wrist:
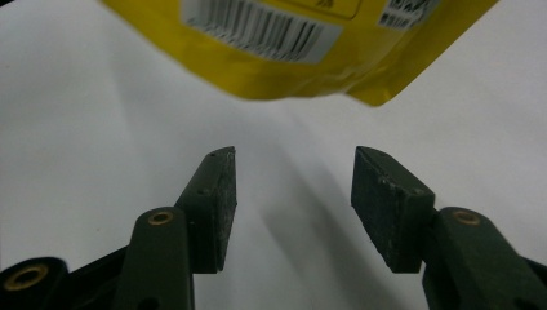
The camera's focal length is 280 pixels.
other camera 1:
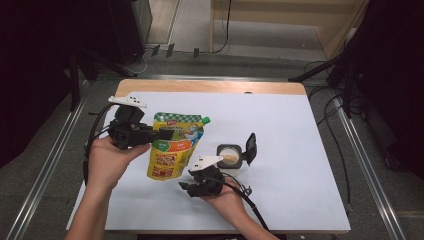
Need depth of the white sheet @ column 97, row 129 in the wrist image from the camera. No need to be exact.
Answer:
17 cm
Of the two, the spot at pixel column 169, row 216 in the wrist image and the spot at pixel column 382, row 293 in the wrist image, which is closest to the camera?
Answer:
the spot at pixel column 169, row 216 in the wrist image
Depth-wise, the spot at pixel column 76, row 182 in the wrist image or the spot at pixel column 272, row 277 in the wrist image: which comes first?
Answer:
the spot at pixel column 272, row 277 in the wrist image
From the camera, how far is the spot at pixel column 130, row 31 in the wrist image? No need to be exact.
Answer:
21 cm
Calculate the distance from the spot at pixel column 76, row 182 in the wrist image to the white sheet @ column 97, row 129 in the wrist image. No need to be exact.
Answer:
3 cm
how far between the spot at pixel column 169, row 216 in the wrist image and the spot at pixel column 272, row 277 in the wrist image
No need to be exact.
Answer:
6 cm
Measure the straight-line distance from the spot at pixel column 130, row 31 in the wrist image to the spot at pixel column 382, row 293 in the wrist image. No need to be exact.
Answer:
23 cm
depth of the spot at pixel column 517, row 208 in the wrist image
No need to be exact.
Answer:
11 cm
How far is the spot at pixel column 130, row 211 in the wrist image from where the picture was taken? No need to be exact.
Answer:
14 cm
